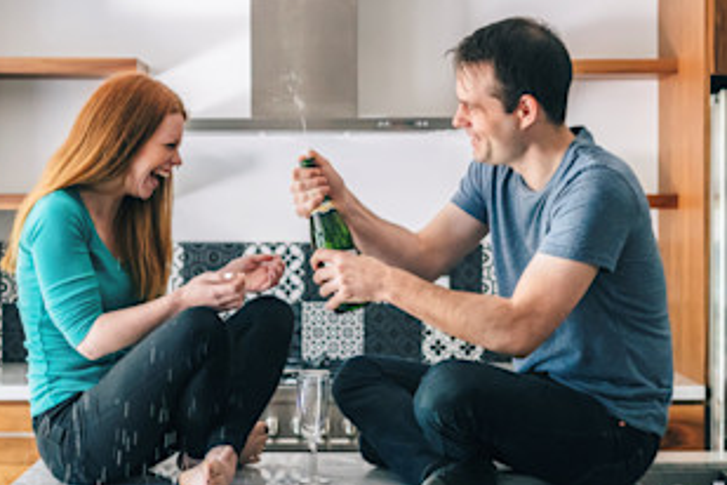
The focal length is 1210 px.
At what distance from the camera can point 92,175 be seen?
2.32 metres

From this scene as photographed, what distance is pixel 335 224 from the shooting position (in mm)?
2544

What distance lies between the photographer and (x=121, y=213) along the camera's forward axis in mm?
2497

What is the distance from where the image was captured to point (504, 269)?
254cm

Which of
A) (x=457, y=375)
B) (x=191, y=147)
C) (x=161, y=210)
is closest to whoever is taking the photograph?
(x=457, y=375)

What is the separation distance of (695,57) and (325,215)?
1720 mm

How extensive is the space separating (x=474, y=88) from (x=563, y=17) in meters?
2.00

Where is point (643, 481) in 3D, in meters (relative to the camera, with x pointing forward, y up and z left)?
(2.51, -0.50, -0.58)

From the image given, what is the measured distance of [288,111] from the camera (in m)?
3.88

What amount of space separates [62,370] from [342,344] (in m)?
1.97

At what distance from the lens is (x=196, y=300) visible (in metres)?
2.25

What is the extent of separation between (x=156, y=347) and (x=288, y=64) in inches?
77.1

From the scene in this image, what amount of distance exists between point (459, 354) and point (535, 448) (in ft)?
6.81

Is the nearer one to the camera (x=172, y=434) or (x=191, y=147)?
(x=172, y=434)

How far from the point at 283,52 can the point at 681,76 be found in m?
1.29

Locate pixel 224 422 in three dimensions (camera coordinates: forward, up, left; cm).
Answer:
(226, -33, 26)

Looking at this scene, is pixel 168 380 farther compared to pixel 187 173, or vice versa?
pixel 187 173

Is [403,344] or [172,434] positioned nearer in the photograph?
[172,434]

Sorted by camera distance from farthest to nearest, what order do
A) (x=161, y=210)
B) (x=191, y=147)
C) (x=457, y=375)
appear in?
(x=191, y=147)
(x=161, y=210)
(x=457, y=375)

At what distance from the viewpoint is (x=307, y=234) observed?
4217mm

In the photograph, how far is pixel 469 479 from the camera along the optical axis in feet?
6.69

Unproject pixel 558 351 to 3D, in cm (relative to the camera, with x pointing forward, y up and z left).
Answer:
(226, -20, -36)

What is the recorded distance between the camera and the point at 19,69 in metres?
3.88
